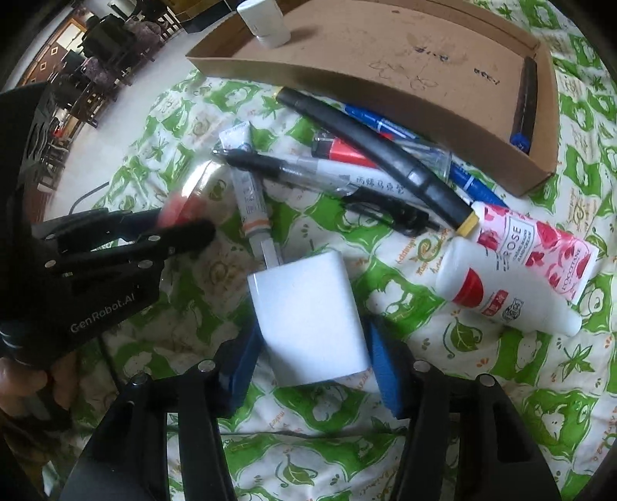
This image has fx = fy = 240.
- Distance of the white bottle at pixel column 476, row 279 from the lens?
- 7.7 cm
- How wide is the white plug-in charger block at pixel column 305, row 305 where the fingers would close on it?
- 4.2 cm
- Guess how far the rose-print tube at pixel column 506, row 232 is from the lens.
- 8.2 cm
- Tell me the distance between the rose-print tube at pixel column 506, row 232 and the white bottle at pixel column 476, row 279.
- 3.3 cm
